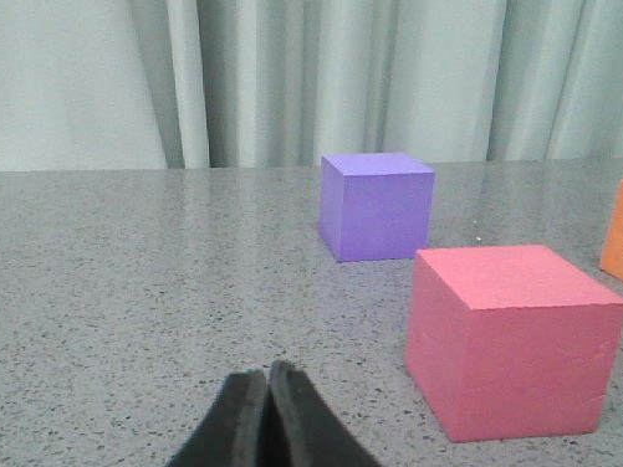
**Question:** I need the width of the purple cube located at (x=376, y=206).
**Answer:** roughly 79 millimetres

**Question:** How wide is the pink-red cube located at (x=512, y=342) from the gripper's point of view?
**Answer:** Just about 84 millimetres.

